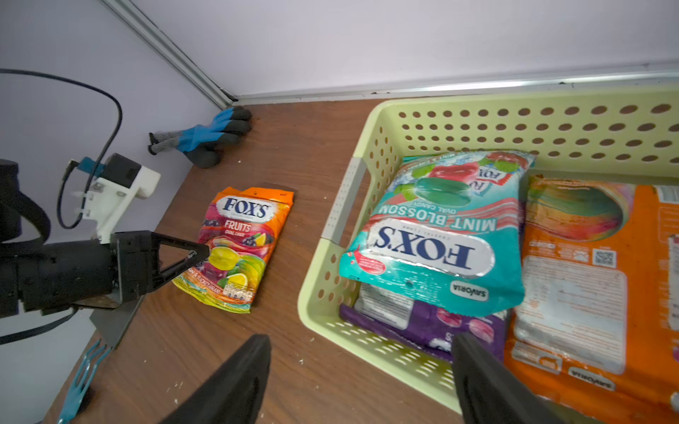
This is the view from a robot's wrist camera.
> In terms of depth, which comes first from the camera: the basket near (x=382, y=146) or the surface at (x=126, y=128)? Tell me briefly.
Going with the basket near (x=382, y=146).
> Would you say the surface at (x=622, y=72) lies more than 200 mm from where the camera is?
Yes
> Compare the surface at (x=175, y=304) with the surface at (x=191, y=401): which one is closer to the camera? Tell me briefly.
That would be the surface at (x=191, y=401).
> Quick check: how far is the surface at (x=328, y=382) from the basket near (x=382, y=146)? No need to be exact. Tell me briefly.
The distance is about 238 mm.
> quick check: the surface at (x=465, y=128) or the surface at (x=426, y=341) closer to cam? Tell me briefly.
I'd say the surface at (x=426, y=341).
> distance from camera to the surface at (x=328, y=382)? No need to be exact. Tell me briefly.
Somewhere near 245 mm.
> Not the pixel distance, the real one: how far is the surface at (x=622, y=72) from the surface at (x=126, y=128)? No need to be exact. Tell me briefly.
It's about 800 mm.
